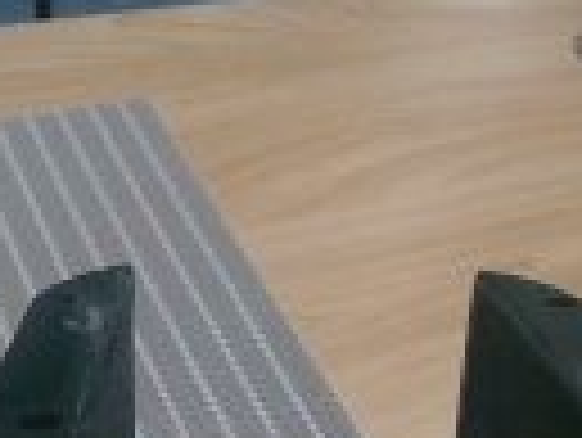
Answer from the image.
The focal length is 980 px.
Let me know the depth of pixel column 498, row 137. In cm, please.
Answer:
42.9 cm.
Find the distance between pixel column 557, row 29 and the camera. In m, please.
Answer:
0.510 m.
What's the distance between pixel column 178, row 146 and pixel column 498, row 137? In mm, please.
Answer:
139 mm.
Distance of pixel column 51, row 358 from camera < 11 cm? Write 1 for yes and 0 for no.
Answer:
1
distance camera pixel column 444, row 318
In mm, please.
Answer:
341 mm.
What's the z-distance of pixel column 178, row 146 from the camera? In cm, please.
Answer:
38.4 cm.
